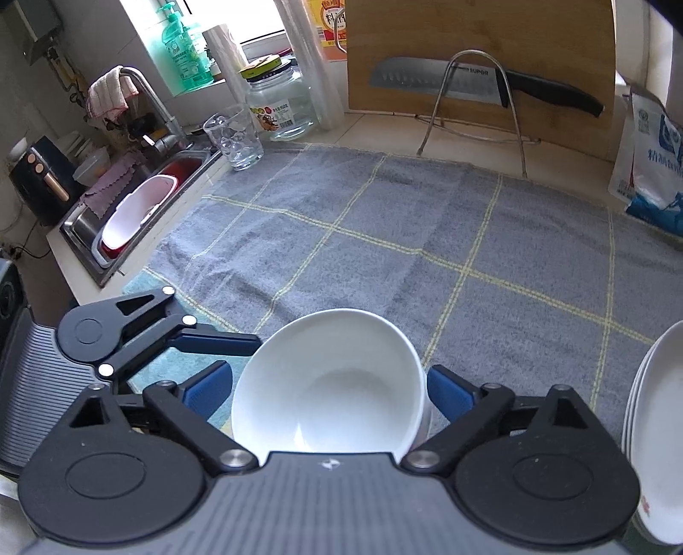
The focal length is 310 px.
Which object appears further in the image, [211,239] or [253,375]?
[211,239]

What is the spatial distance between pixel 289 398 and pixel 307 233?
0.232 m

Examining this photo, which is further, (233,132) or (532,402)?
(233,132)

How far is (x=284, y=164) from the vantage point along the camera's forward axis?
1.544 feet

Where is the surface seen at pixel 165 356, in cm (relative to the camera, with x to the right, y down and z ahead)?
(-18.4, 7.3, 31.9)

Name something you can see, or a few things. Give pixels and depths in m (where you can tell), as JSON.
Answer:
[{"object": "sink", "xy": [128, 222], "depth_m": 0.634}, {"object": "glass", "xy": [235, 137]}, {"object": "cutting board", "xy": [541, 36]}, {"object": "grey checked towel", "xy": [427, 239], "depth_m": 0.305}, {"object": "top bowl", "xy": [342, 406], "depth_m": 0.157}]

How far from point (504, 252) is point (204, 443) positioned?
297 millimetres

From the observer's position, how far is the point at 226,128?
1.415 feet

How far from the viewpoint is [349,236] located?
1.111 ft

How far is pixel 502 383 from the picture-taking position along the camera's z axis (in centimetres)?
20.9

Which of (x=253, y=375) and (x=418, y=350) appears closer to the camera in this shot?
(x=253, y=375)

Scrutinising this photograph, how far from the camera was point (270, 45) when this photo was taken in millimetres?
580

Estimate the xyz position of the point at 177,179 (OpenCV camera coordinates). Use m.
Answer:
(-0.328, -0.242, 0.603)

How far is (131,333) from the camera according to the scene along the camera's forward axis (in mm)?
161

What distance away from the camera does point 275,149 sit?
0.506m

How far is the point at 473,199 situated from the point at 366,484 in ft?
1.110

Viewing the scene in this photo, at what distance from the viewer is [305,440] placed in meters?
0.157

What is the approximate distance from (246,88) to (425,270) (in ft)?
1.595
